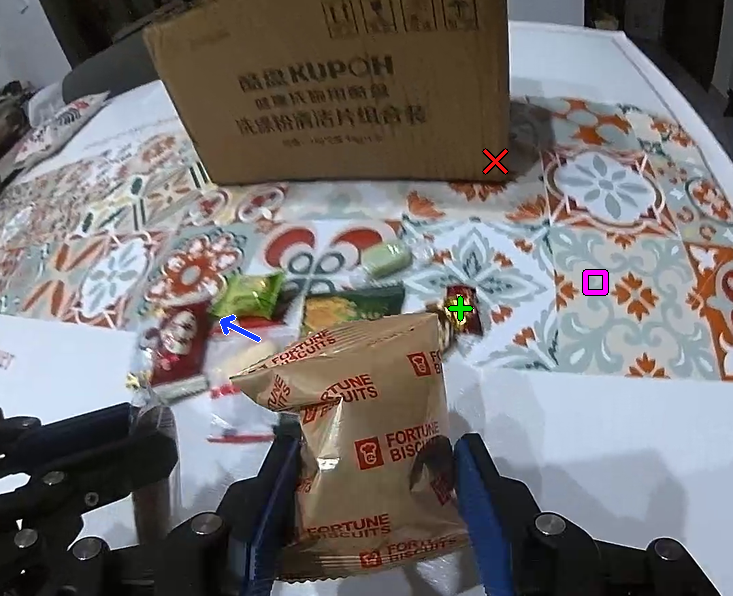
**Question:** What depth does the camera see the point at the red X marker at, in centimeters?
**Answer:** 25.0 cm

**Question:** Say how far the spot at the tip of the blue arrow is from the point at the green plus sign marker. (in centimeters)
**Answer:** 13.7 cm

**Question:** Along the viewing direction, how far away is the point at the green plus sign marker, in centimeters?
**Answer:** 19.6 cm

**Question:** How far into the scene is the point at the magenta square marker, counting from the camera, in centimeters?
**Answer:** 20.4 cm

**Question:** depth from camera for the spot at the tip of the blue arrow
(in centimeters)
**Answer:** 23.9 cm

